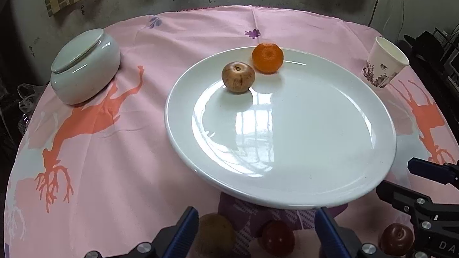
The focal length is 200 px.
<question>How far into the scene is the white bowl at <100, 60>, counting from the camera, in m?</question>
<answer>0.196</answer>
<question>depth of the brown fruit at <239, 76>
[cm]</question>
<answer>21.4</answer>
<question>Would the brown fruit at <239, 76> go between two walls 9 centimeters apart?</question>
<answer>yes</answer>
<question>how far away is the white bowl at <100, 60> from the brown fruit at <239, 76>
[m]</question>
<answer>0.218</answer>
